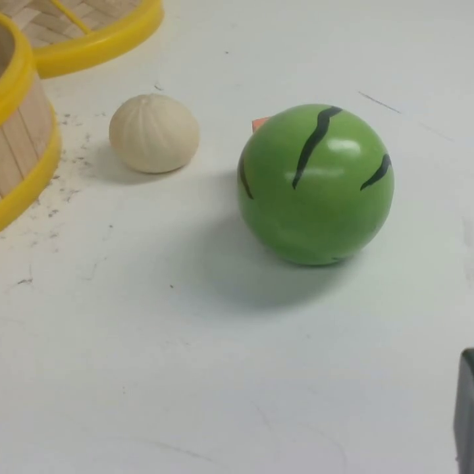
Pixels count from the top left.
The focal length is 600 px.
- Planning a pinch grasp on the green ball: how wide is it? Reply in plain English.
- My estimate is 72mm.
- Let me know the depth of the green ball. Reply in plain English.
- Approximately 255mm.
